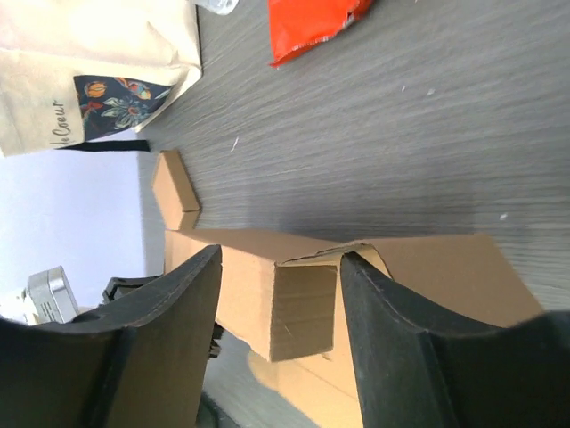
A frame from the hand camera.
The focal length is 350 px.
how much distance between gripper fingers and the box at (173, 191)
Reply in plain English.

412 mm from the fingertips.

how much to nudge the hand left or right for the cream tote bag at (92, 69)
Reply in plain English.

253 mm left, approximately.

Is the cream tote bag beyond where the jaws end up after a 200 mm advance along their pointing direction? Yes or no?

yes

